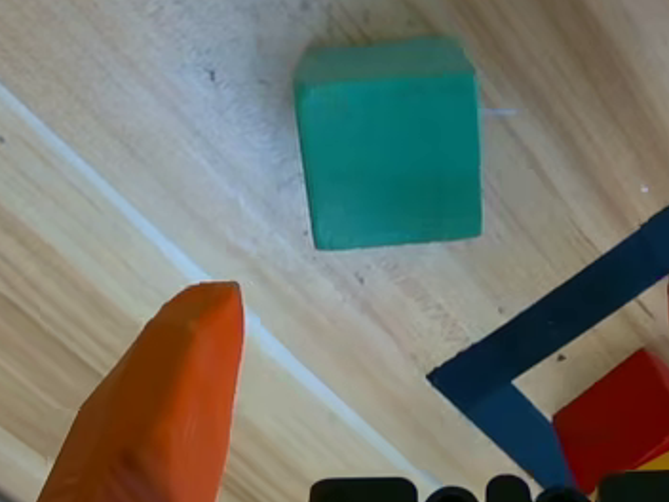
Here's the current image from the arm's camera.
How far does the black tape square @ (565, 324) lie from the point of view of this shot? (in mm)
Roughly 234 millimetres from the viewpoint.
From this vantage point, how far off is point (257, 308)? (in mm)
234 millimetres, roughly.
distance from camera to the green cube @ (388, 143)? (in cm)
Estimated at 16.7 centimetres.
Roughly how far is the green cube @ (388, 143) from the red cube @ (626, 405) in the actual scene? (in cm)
12.2 centimetres or so.
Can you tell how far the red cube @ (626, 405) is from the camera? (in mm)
The camera is 225 millimetres from the red cube @ (626, 405).
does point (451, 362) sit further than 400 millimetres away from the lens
No
